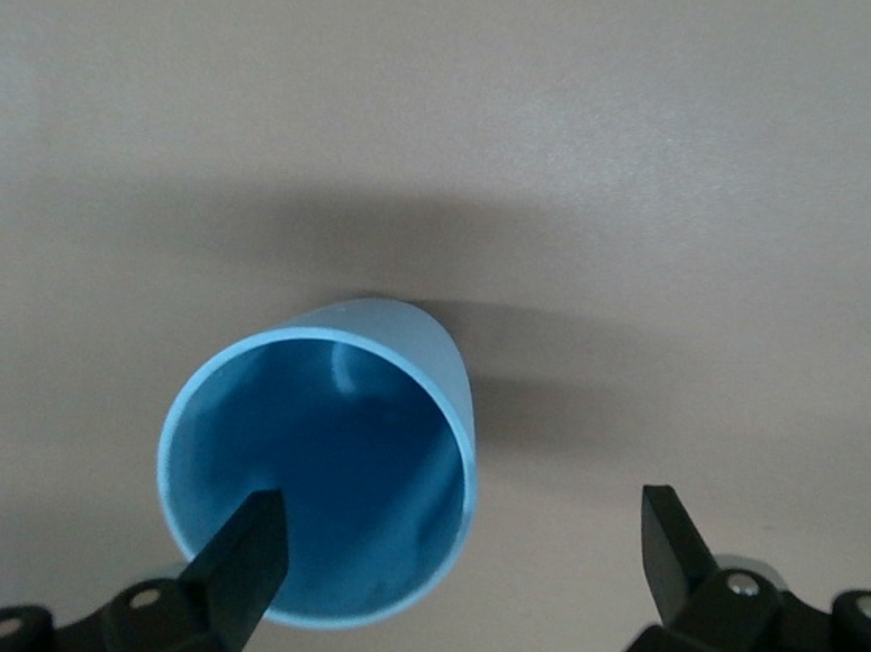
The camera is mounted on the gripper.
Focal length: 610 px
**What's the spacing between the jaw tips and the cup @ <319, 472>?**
6.6 cm in a straight line.

